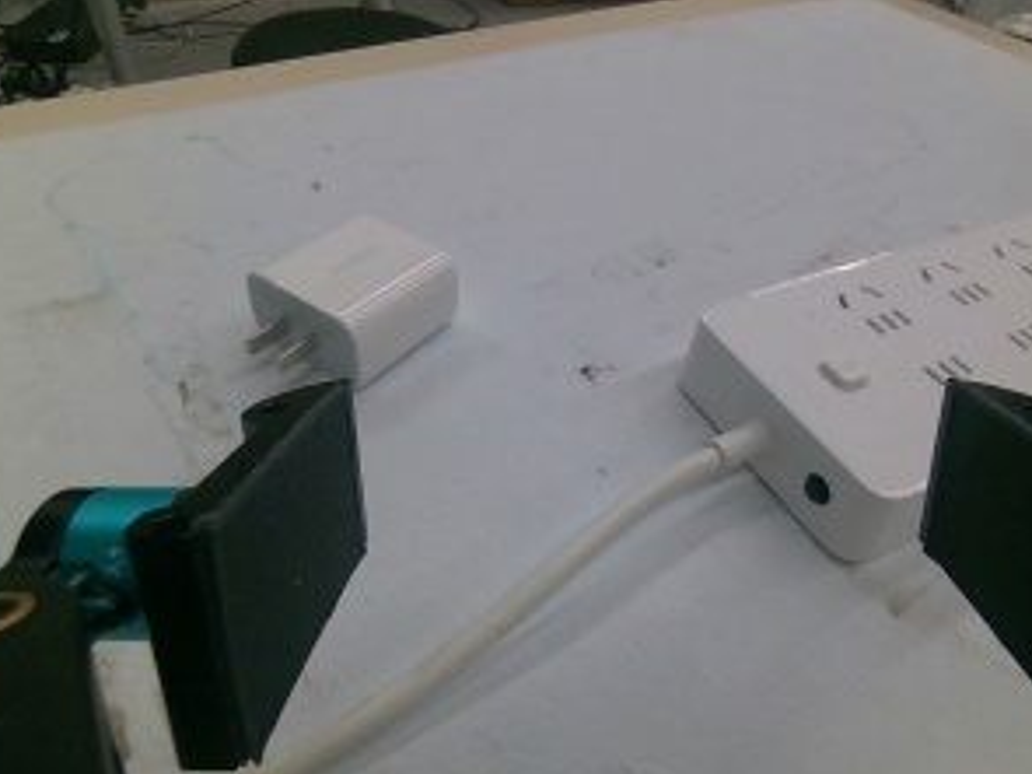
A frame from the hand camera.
- Is the charger's width bigger than 3 cm? (yes/no)
= Yes
